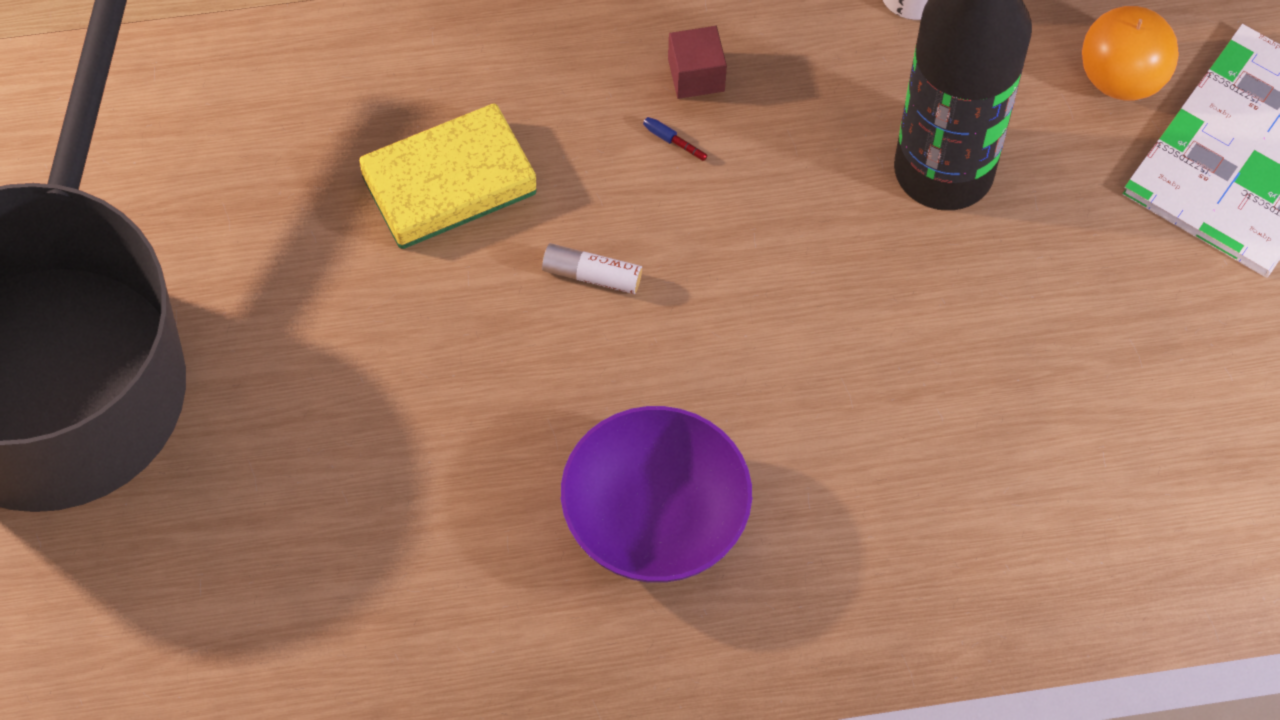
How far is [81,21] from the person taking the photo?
8.968 feet

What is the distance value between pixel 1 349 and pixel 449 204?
33.6 centimetres

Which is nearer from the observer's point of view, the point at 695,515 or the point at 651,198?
the point at 695,515

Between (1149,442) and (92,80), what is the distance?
78.5 centimetres

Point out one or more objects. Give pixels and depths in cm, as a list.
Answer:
- battery [591, 268]: 187.6 cm
- plug [672, 137]: 194.2 cm

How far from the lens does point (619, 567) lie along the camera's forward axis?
1770 mm

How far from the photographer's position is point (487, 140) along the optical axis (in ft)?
6.288

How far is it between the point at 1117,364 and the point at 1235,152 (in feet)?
0.657

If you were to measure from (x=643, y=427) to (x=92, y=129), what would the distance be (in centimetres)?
43.7

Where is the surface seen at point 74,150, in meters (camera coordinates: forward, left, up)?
(1.800, 0.391, 0.145)

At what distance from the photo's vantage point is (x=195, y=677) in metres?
1.750

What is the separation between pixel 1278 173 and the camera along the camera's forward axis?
193.1cm

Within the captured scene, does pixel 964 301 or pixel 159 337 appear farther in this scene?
pixel 964 301

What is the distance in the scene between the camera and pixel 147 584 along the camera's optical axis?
1.781 meters

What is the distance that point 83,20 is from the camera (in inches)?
107.64

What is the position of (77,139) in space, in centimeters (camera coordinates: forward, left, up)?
(180.2, 39.0, 15.3)

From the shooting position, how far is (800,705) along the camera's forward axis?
68.77 inches
